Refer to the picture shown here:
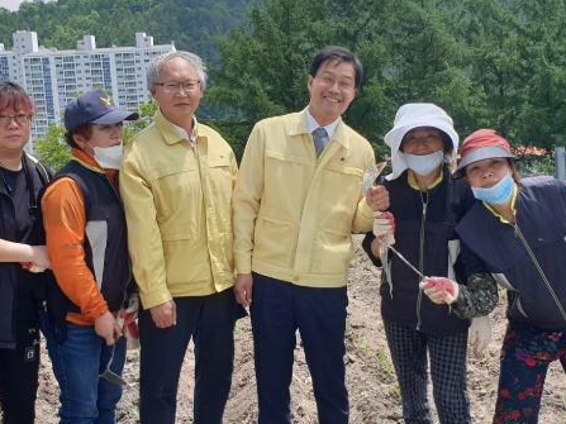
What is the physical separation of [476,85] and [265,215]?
25.4 meters

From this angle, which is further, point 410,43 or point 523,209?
point 410,43

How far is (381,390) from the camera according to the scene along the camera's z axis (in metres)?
4.34

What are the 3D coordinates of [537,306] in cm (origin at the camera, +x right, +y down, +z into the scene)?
(88, 33, 270)

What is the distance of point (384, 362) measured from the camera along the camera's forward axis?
4814mm

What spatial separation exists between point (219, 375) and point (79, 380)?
52cm

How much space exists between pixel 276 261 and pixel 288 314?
0.20m

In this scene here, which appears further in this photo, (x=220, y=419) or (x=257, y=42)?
(x=257, y=42)

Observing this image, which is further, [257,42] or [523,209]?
[257,42]

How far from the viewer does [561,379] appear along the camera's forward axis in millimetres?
4606

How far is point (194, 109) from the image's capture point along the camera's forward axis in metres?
2.86

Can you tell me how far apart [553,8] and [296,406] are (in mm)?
25791

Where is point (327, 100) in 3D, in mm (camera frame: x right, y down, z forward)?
(162, -407, 2890)

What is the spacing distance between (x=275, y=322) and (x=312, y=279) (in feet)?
0.72

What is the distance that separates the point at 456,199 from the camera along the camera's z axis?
9.50 feet

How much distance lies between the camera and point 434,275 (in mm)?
2864

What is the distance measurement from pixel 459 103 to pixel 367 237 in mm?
21609

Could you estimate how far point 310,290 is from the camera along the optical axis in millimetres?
2869

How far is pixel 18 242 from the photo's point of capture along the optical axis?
274 centimetres

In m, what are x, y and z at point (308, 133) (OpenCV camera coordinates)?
(0.09, -0.29, 2.92)

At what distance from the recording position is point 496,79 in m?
27.3
